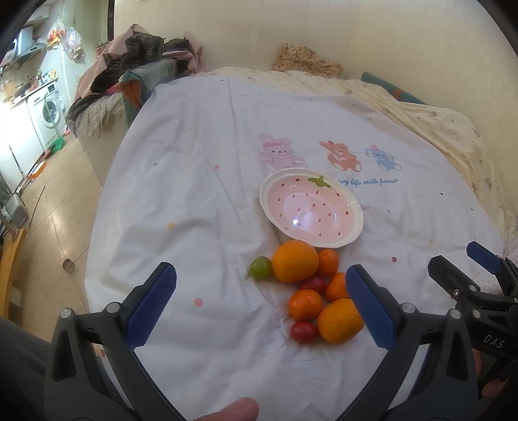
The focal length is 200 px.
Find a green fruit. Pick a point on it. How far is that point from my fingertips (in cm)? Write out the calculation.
Where the fingertips would meet: at (259, 259), depth ~ 13.1 cm
Green fruit: at (260, 267), depth ~ 25.2 cm
Forward = object depth - fingertip depth = 25.2 - 13.1 = 12.1 cm
Right of the fingertips ~ 0.1 cm
Down from the fingertips ~ 4.3 cm
Straight-line distance = sqrt(forward**2 + right**2 + down**2) = sqrt(12.1**2 + 0.1**2 + 4.3**2) = 12.8 cm
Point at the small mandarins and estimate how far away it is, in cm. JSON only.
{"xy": [305, 304], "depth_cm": 21.6}
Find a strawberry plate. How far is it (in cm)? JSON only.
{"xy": [268, 191], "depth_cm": 36.4}
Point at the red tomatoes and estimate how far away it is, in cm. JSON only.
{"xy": [303, 331], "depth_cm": 19.8}
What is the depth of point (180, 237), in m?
0.271
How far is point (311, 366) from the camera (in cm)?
17.1
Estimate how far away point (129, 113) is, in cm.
41.0
